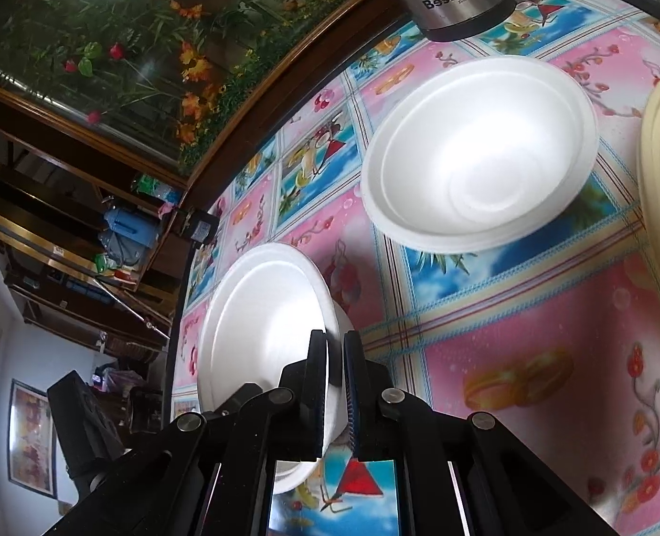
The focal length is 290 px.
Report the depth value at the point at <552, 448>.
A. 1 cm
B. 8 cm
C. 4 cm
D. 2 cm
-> B. 8 cm
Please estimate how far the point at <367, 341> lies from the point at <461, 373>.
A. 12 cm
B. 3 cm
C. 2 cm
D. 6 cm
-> D. 6 cm
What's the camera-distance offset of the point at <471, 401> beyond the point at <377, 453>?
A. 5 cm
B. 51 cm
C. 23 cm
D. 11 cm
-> A. 5 cm
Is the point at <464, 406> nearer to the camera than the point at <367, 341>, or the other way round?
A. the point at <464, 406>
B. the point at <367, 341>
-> A. the point at <464, 406>
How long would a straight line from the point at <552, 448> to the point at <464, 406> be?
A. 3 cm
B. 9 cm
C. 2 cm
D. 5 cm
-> D. 5 cm
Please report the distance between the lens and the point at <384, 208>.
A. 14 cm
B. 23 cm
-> A. 14 cm
